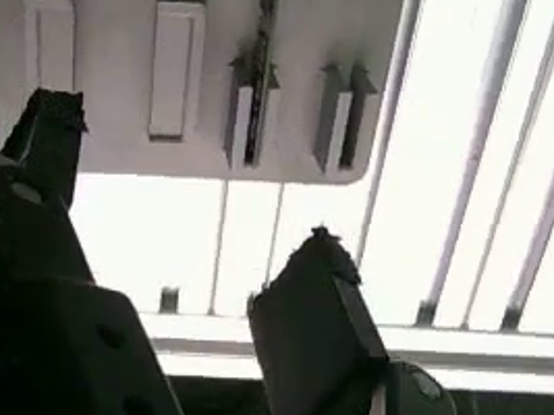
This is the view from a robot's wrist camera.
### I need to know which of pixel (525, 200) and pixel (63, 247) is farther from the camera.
pixel (525, 200)

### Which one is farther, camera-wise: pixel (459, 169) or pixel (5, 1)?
pixel (459, 169)

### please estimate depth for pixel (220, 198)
around 0.355 m

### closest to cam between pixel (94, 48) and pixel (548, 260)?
pixel (94, 48)

